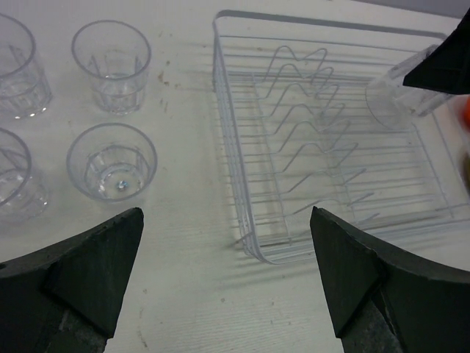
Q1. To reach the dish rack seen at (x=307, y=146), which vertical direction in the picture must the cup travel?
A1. down

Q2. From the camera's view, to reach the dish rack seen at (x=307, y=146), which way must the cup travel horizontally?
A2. right

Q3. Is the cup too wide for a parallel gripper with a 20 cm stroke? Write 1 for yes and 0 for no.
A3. 0

